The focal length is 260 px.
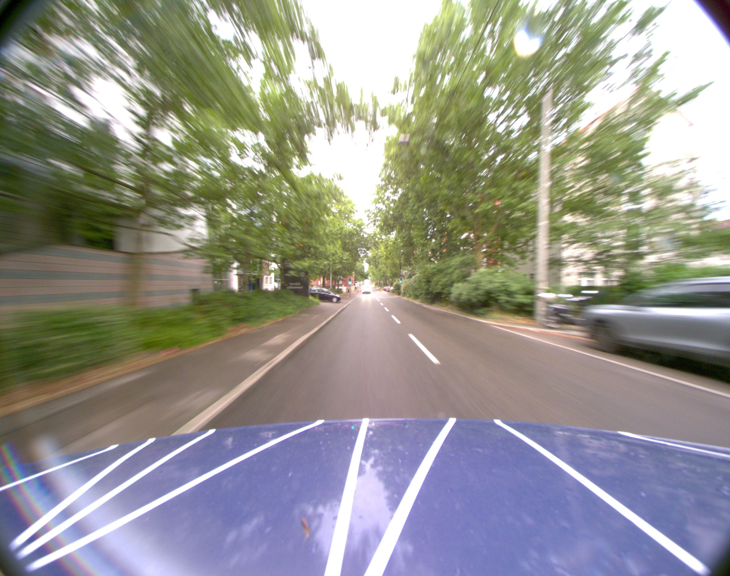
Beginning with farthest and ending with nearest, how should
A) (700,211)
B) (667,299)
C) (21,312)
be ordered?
(700,211), (21,312), (667,299)

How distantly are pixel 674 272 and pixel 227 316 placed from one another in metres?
17.7

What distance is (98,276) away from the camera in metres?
10.0

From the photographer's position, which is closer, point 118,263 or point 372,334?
point 372,334

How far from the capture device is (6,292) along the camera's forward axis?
713 centimetres

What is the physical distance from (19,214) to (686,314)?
38.2 feet

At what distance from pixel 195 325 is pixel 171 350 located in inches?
65.2

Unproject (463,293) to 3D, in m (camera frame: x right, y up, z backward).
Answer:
(4.82, -0.11, -12.64)

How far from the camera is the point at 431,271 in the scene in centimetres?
1773

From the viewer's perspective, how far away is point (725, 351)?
3.79 m

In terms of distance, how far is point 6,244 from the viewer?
9.23 metres

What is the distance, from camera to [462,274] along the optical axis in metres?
15.6

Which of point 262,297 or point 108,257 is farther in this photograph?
point 262,297

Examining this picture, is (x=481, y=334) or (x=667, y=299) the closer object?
(x=667, y=299)

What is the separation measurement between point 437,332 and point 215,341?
716 cm

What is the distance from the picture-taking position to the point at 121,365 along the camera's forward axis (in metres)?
4.81

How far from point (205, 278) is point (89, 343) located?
14702mm

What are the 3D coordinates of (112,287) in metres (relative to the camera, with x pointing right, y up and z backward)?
(-10.59, 0.13, -10.69)

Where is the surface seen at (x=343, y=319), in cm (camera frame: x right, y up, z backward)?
(-123, -154, -1394)

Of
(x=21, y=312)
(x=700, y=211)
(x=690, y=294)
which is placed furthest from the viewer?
(x=700, y=211)

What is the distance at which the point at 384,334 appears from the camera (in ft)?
29.7

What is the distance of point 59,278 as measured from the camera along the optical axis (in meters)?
8.57

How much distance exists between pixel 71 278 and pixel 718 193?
26818 millimetres
